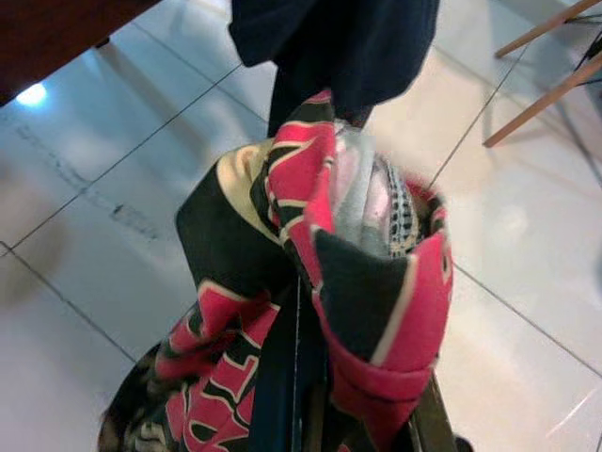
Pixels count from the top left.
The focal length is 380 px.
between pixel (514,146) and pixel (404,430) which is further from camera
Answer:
pixel (514,146)
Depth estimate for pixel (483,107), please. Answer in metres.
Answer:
approximately 1.121 meters
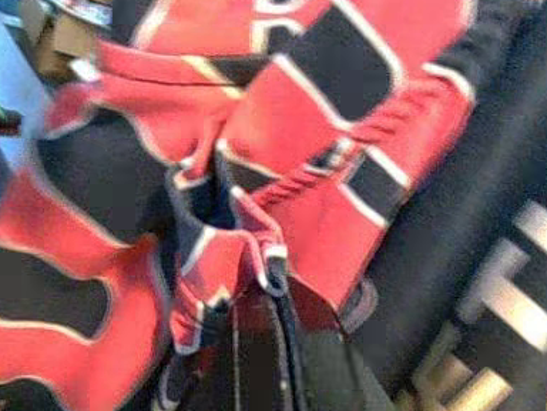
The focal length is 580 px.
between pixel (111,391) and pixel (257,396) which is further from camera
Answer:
pixel (111,391)
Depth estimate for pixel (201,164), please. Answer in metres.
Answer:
approximately 0.107 meters
